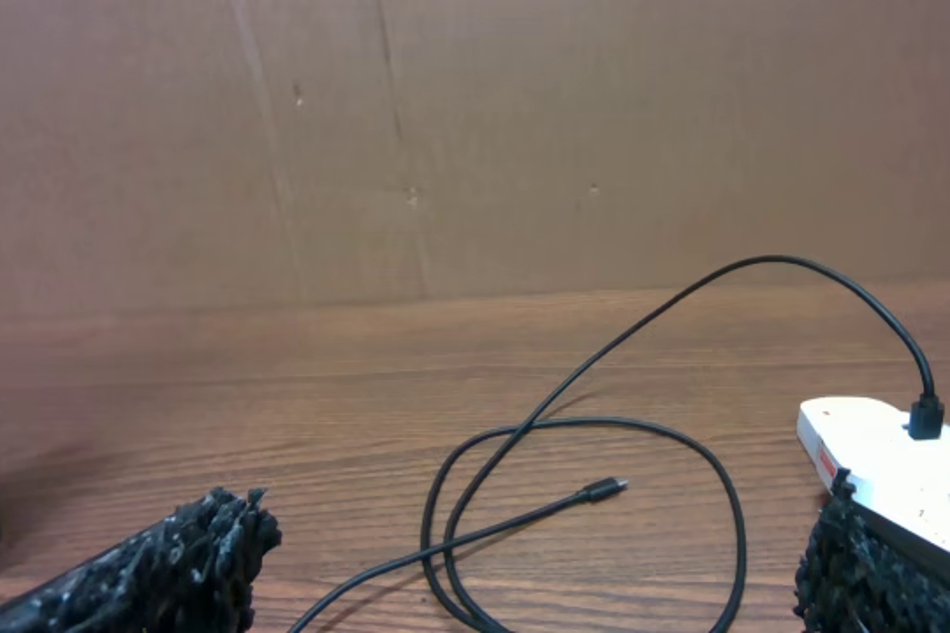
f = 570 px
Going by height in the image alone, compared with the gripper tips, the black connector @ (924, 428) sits higher.
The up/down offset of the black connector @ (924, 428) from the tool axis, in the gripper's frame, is 99 millimetres down.
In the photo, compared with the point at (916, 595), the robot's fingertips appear higher.
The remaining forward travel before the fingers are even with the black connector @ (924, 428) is 165 millimetres.
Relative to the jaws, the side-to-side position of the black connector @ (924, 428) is 193 millimetres to the right.
